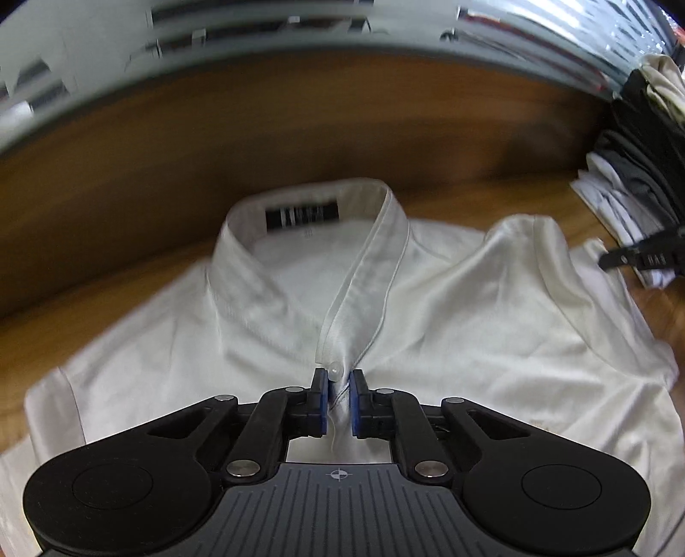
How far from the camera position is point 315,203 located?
0.753ft

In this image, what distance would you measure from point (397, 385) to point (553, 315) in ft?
0.473

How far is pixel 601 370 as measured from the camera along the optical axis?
187mm

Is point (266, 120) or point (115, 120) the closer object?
point (115, 120)

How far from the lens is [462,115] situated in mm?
223

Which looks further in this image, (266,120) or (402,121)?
(402,121)

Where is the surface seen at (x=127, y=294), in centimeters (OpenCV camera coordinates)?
(-15.0, -0.2, 19.2)

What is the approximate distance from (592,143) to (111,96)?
1.745ft

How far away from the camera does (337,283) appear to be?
20.9 centimetres

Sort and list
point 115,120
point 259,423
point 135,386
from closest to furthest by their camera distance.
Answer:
point 259,423 → point 115,120 → point 135,386

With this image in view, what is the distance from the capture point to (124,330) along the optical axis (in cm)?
17.5

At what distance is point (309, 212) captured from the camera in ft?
0.757

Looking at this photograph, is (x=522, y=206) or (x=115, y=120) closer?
(x=115, y=120)

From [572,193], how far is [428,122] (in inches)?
10.14

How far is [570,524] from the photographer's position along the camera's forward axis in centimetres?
3.6

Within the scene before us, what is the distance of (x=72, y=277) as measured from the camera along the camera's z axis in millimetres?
188

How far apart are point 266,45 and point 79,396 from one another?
23.8cm

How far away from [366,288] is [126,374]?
0.532 ft

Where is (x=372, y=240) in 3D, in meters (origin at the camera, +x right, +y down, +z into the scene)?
(0.023, -0.040, 0.220)

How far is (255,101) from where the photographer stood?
16.0cm

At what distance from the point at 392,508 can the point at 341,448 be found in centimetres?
10.7

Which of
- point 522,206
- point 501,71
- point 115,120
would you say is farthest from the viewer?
point 522,206

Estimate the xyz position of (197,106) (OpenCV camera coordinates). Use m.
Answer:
(-0.081, -0.109, 0.147)
